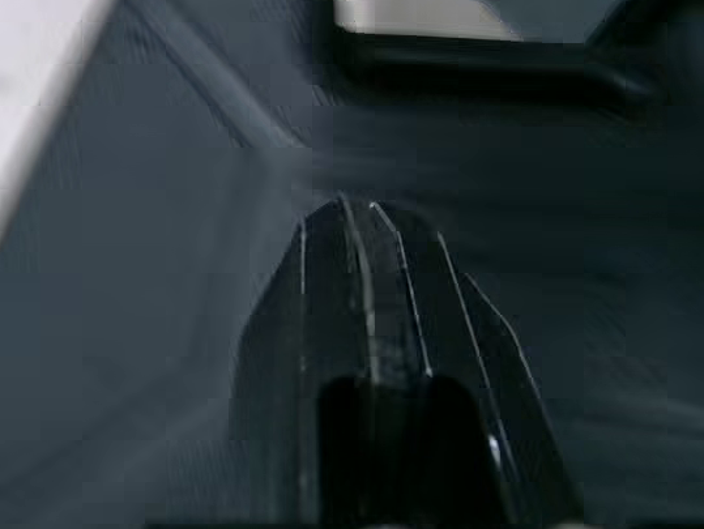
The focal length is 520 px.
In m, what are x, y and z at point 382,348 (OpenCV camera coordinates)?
(0.003, 0.010, 0.060)

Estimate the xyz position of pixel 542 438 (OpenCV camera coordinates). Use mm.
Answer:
(21, 20, 59)

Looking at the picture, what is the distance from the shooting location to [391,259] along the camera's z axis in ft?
0.224

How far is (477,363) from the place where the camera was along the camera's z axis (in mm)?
61

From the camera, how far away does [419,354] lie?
0.061 meters

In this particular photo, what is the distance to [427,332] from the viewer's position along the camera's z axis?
2.46 inches

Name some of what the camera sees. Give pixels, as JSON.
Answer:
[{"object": "lid", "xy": [152, 200]}]

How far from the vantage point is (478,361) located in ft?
0.201

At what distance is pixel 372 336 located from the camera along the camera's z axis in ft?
0.200

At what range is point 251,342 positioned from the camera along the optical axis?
6.5 cm

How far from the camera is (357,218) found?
0.074m
